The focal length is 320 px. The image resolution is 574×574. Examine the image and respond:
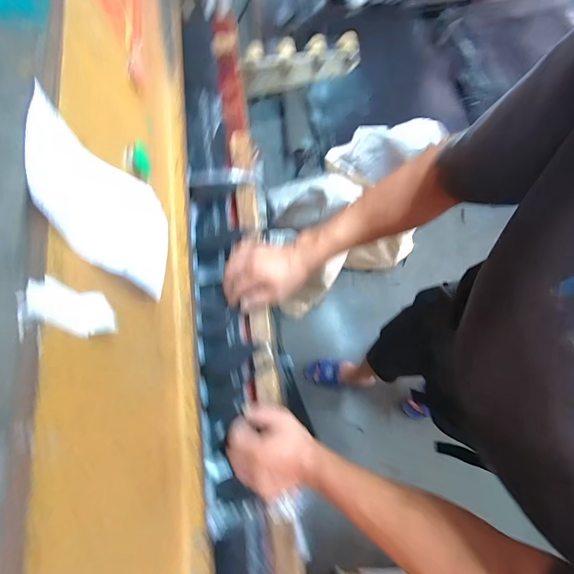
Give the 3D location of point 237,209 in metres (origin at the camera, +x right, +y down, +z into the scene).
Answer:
(-0.093, -0.145, 0.603)

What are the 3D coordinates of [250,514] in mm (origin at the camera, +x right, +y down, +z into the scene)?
(-52, 324, 458)

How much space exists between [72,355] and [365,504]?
0.341m

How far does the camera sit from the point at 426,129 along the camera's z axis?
1.050 meters

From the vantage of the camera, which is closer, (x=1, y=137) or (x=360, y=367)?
(x=1, y=137)

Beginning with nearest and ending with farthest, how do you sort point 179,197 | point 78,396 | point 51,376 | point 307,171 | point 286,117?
point 51,376, point 78,396, point 179,197, point 307,171, point 286,117

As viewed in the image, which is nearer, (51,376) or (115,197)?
(51,376)

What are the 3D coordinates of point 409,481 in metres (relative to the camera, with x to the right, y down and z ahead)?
(0.436, 0.689, 1.141)

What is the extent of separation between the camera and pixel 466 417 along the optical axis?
44.2 centimetres

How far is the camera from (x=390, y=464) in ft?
3.893

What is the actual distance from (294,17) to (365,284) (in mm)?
1641

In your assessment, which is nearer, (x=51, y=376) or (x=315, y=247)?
(x=51, y=376)

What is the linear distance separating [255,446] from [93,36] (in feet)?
1.741

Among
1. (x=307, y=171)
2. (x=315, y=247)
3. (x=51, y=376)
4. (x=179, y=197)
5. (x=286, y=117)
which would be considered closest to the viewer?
(x=51, y=376)

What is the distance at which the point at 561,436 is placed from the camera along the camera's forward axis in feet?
0.829

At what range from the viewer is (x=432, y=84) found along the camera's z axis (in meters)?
1.427

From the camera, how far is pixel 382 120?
1.493m

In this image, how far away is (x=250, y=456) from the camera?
432 millimetres

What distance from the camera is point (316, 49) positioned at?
75.7 centimetres

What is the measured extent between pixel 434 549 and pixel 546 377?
0.640 ft

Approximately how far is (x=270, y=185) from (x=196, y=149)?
1141mm

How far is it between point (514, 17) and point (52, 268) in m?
2.170

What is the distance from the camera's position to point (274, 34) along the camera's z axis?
72.92 inches
